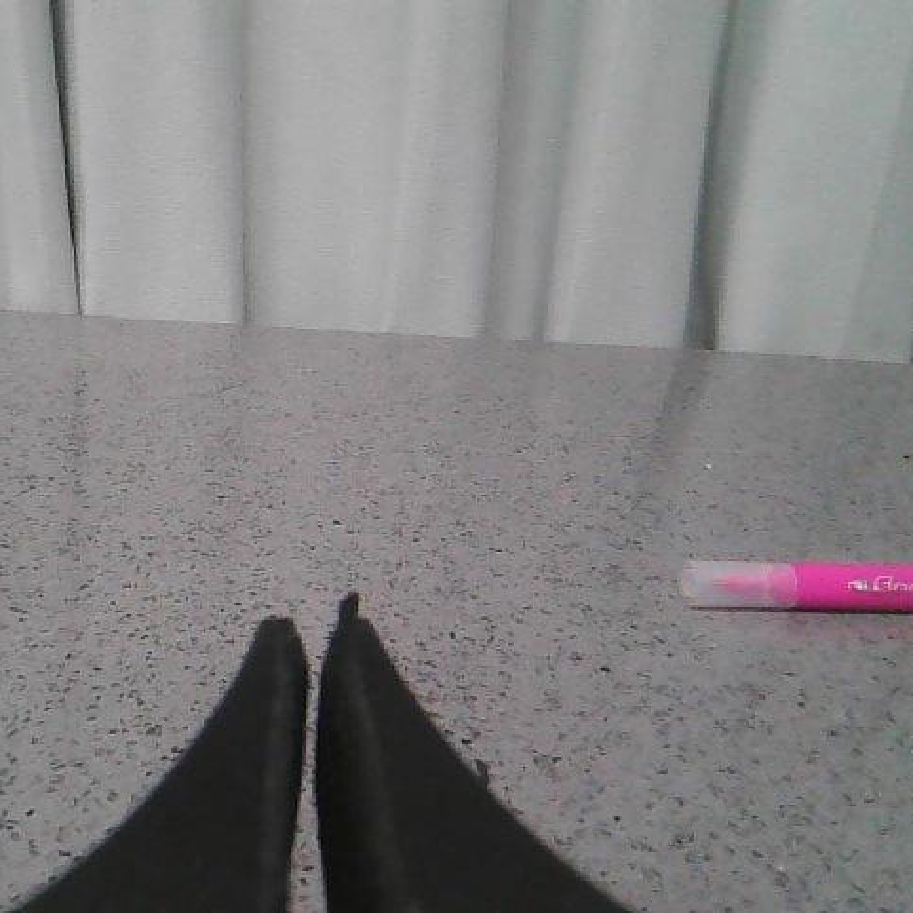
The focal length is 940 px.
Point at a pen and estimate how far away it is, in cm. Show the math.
Position in the image: (813, 586)
Endpoints: (802, 608), (803, 561)
Size in the image = √((803 - 802)² + (608 - 561)²) = 47 px
Real size ≈ 1.6 cm
Distance = focal length × real size / size in the image = 940 × 1.6 / 47 = 32.0 cm
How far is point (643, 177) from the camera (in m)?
0.580
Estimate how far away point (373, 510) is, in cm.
37.2
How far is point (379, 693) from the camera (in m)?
0.093
